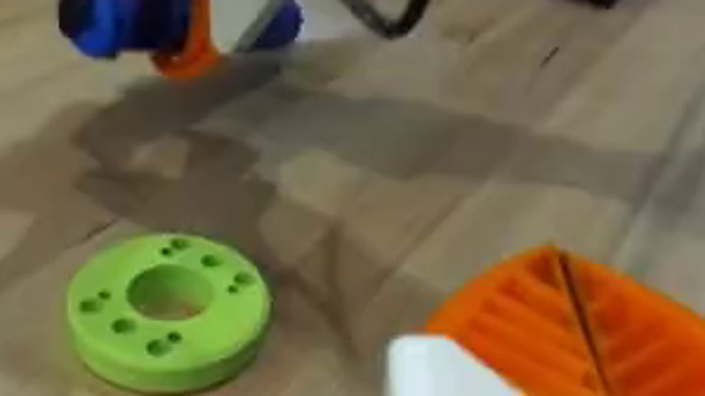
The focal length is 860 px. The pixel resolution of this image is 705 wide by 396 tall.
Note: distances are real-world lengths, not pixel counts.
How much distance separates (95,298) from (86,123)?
18.3cm

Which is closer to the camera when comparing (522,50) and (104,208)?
(104,208)

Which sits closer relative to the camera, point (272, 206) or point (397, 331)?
point (397, 331)

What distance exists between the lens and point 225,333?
365 mm

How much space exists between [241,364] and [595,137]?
13.07 inches

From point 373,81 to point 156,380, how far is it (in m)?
0.327

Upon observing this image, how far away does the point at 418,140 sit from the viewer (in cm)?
56.1

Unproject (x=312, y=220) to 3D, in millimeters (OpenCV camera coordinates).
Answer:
(-22, 13, 472)

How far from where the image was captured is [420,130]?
0.570 meters

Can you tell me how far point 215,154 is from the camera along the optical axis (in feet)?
1.691

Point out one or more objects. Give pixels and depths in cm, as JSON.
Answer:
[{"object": "disc", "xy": [166, 305], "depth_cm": 39.5}, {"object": "screwdriver", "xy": [128, 12], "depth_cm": 44.9}]

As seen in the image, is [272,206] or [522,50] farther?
[522,50]

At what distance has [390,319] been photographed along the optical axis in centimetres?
41.5

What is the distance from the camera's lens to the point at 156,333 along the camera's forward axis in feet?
1.176

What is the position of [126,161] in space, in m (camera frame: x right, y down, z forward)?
(-0.130, -0.021, 0.496)

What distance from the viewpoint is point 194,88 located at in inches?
22.72

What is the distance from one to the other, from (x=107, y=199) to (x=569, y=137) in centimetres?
31.1

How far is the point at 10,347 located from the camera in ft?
1.203
